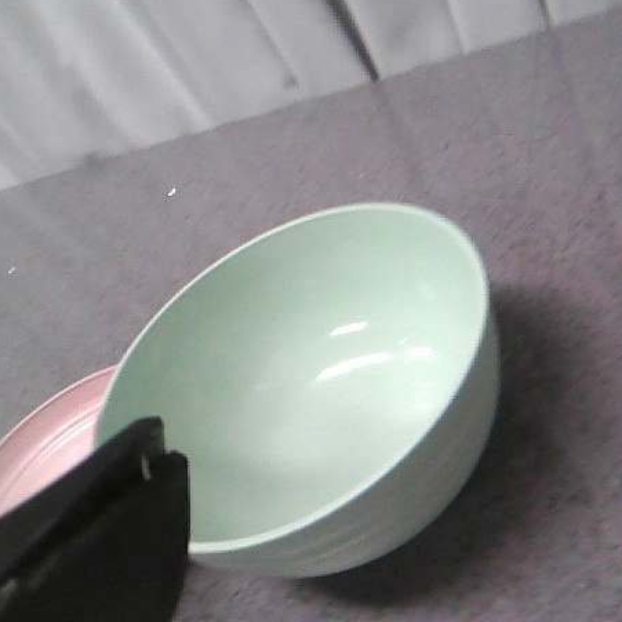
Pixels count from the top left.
Relative to the hand, does the bowl at pixel (317, 373) fall on the left or right?
left
Sideways, where's the plate at pixel (51, 442) compared to the fingertips (mm)? No need to be exact.
left 239 mm
